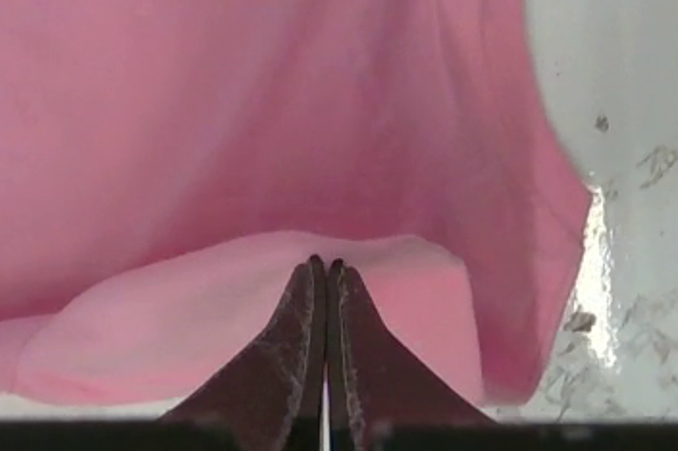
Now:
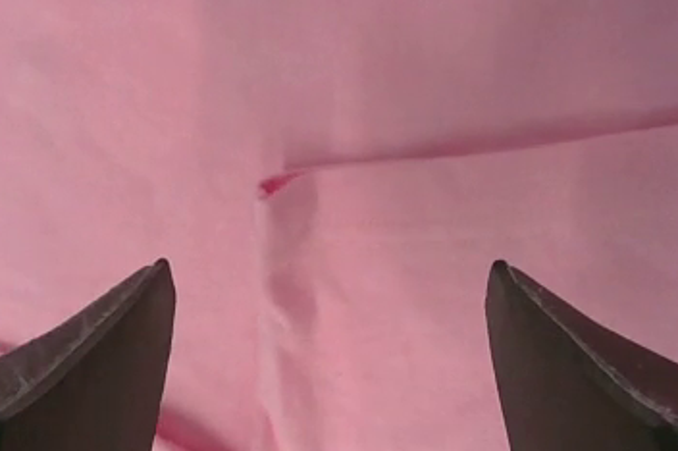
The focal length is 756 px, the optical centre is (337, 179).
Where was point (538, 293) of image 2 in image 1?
on the gripper
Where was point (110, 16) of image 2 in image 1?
out of view
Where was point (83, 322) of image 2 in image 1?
on the gripper
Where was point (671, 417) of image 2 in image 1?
on the gripper
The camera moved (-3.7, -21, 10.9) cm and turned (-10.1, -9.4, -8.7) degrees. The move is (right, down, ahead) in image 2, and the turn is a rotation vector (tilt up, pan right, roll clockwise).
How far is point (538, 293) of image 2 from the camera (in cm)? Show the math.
Same point in image 1: it moves with the camera, so can't triangulate
Estimated depth ≈ 12.5 cm
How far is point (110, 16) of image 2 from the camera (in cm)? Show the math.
Same point in image 1: out of view, so can't triangulate
Estimated depth ≈ 22.2 cm
